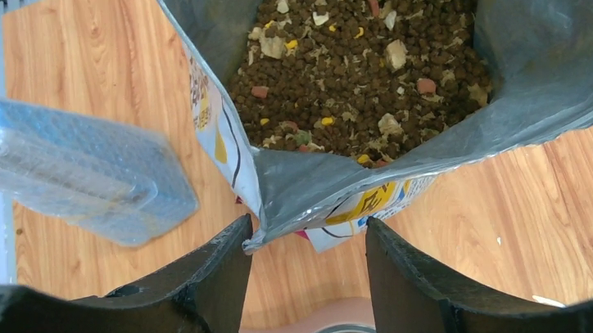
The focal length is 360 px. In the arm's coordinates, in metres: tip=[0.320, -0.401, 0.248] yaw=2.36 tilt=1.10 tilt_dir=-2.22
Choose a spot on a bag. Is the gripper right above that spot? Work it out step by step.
Bag: pixel (563, 41)
Going straight down, the gripper lands at: (309, 224)
Gap right in the image ≈ 0.118 m
Gap up in the image ≈ 0.090 m
Image right, in the arm's axes = (cos(yaw), sin(yaw)) = (cos(2.36), sin(2.36)) = (-0.710, 0.704)
Image up, in the arm's axes = (-sin(yaw), cos(yaw)) = (-0.704, -0.710)
Move = gap right × image right + gap up × image up = 0.118 × (-0.710, 0.704) + 0.090 × (-0.704, -0.710) = (-0.147, 0.019) m
New position = tip + move = (0.320, -0.401) + (-0.147, 0.019) = (0.173, -0.382) m
Distance to move = √((-0.147)² + 0.019²) = 0.148 m
Lined up (within 0.02 m)? 0.148 ≥ 0.02, so no
